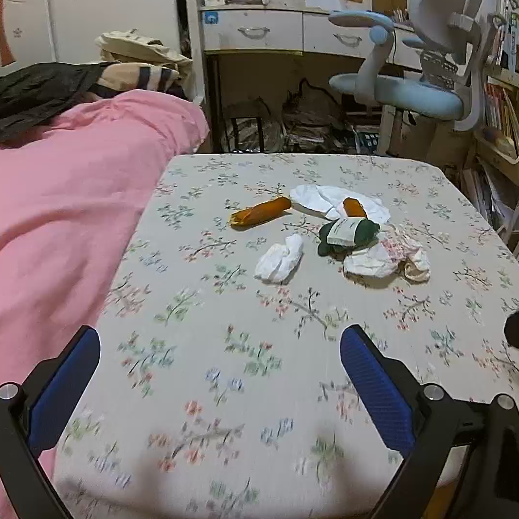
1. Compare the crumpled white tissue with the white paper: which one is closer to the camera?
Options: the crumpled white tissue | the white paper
the crumpled white tissue
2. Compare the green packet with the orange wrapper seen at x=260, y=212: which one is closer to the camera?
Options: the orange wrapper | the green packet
the green packet
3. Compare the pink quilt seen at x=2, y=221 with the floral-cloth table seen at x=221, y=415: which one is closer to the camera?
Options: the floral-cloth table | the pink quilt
the floral-cloth table
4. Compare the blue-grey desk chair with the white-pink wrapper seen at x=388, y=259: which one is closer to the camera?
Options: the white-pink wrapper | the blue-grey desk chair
the white-pink wrapper
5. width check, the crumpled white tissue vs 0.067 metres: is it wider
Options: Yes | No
No
